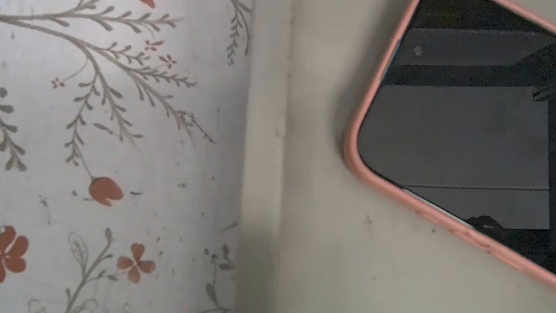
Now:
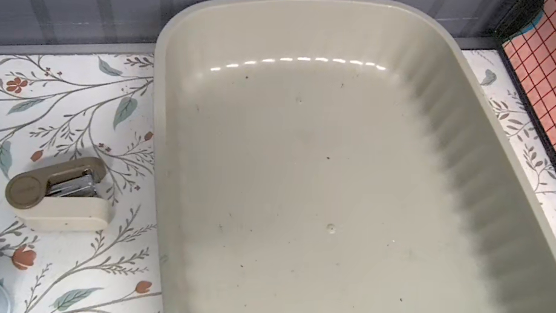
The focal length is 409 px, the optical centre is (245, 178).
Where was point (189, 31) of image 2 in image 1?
out of view
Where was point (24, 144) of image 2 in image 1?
out of view
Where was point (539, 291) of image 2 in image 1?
out of view
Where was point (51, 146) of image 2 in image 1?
out of view
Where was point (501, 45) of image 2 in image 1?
out of view
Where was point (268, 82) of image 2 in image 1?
out of view
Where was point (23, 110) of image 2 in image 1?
out of view
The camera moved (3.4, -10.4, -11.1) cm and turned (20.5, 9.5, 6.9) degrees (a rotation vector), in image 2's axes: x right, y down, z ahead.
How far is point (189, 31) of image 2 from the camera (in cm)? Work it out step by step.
Same point in image 1: out of view, so can't triangulate
Estimated depth: about 33.3 cm
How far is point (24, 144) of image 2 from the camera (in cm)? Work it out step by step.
Same point in image 1: out of view, so can't triangulate
Estimated depth: about 32.6 cm
